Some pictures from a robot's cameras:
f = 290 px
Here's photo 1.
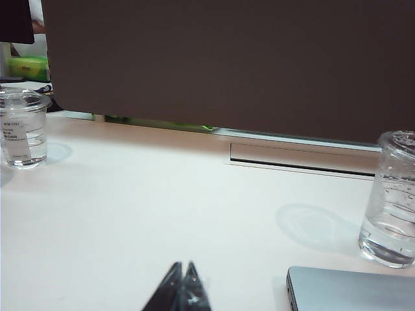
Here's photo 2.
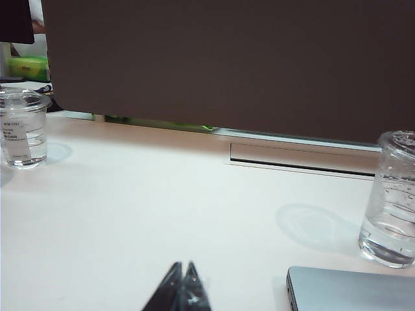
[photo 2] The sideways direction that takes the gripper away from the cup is right.
